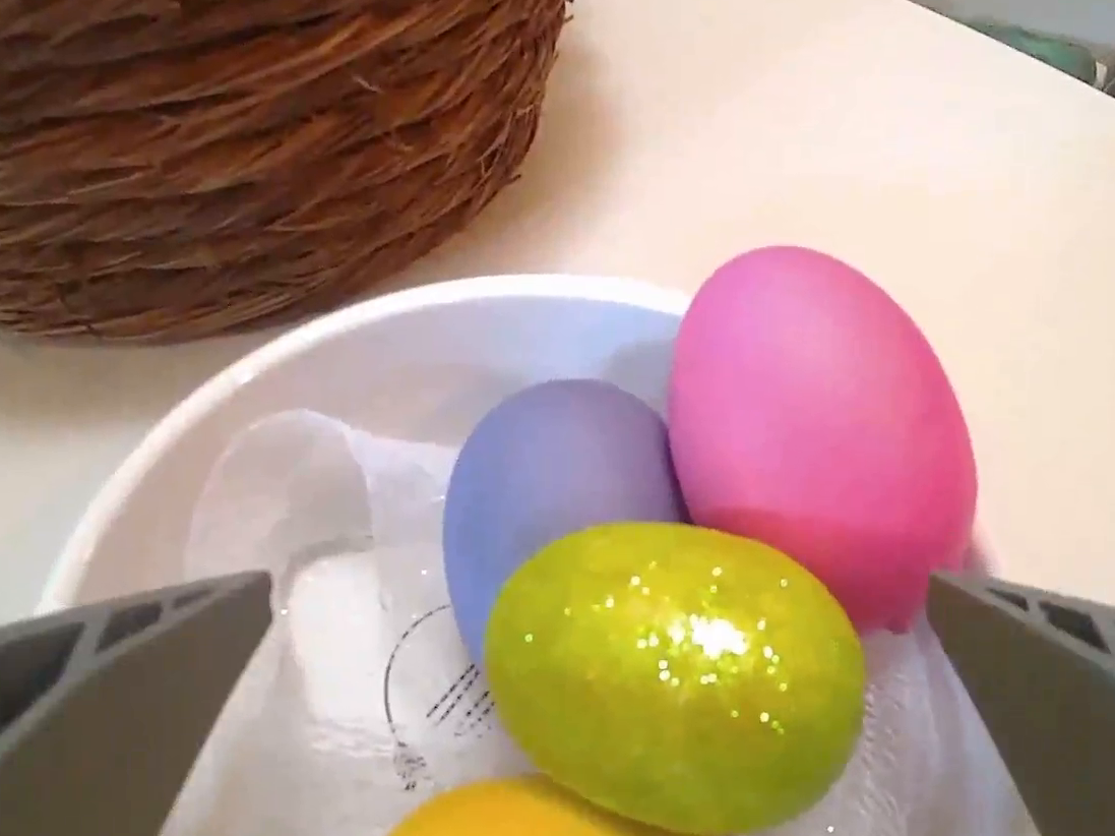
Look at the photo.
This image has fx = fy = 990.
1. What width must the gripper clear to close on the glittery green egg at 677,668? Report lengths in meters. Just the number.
0.043
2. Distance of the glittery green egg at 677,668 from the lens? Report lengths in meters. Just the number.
0.101
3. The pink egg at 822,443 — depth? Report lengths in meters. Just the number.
0.125
